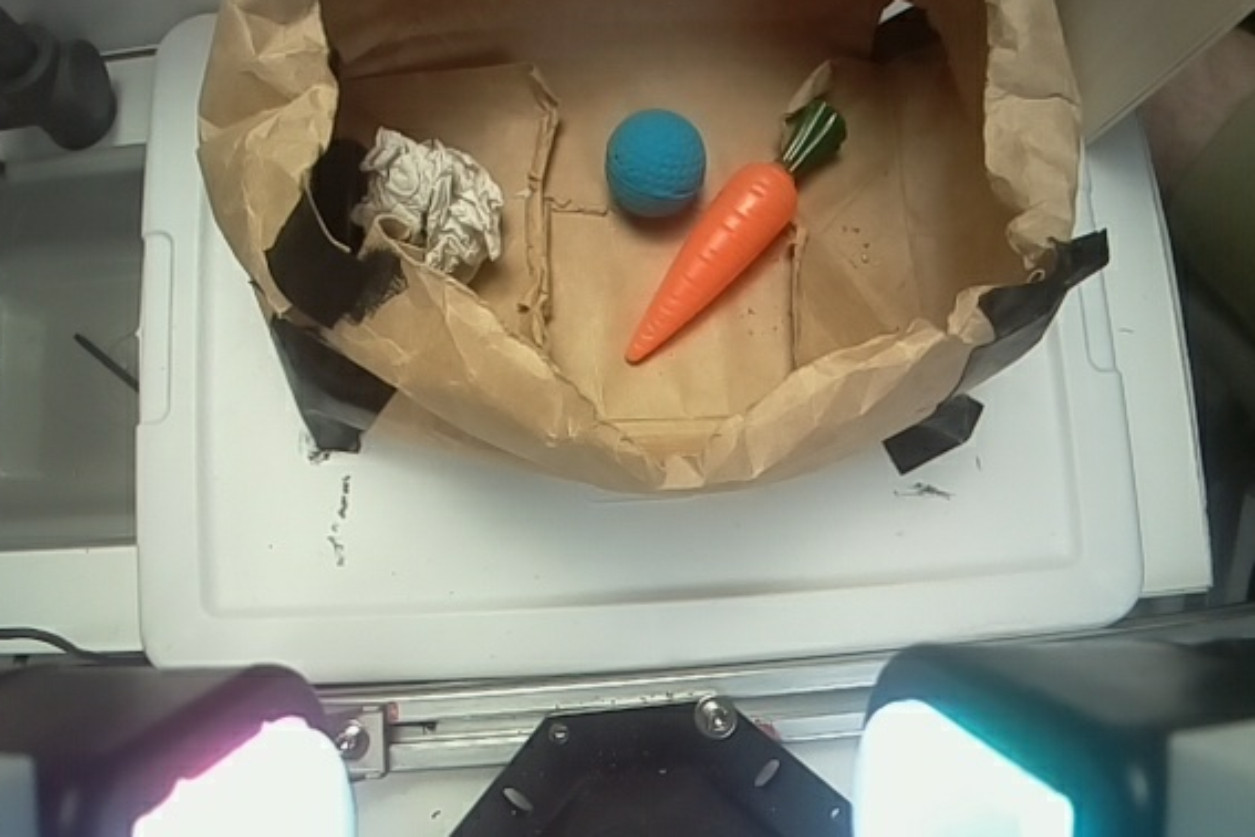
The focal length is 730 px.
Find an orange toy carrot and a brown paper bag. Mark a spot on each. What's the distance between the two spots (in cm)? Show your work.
Orange toy carrot: pixel (753, 204), depth ~ 27.9 cm
Brown paper bag: pixel (503, 36), depth ~ 30.7 cm
Gap across the image ~ 13.0 cm
Depth gap = 30.7 - 27.9 = 2.8 cm
Straight-line distance = sqrt(gap across the image**2 + depth gap**2) = sqrt(13.0**2 + 2.8**2) = 13.3 cm
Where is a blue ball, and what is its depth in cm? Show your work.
Location: (656, 158)
Opposite edges: (656, 109), (656, 215)
Apparent span = 215 - 109 = 106 px
Real span ~ 4.0 cm
Distance from the camera = focal length * real span / apparent span = 730 * 4.0 / 106 = 27.5 cm
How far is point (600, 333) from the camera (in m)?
0.300
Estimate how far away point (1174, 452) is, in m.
0.293
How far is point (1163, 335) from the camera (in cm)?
29.8
